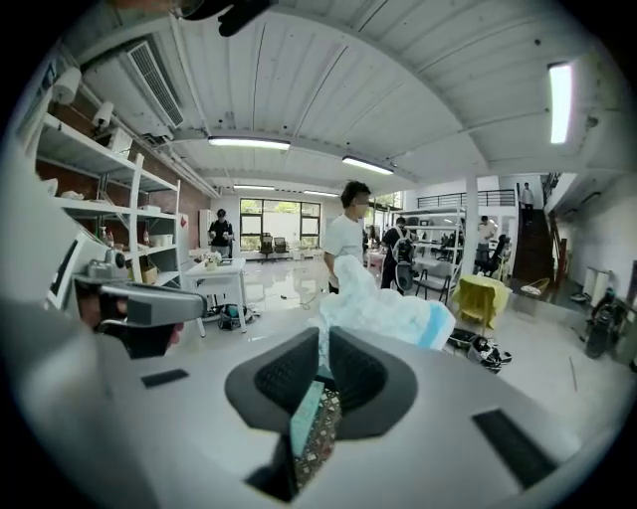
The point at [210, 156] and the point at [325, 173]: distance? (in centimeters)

Straight line: 287.5 centimeters.

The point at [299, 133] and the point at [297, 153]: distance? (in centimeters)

Straight line: 67.0 centimeters.

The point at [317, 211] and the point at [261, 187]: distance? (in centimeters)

Straight line: 211.8 centimeters.

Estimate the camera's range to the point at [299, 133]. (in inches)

Depth: 84.5 inches.

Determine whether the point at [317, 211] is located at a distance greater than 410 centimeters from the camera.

yes

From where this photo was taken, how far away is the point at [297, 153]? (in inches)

Depth: 110.2 inches.

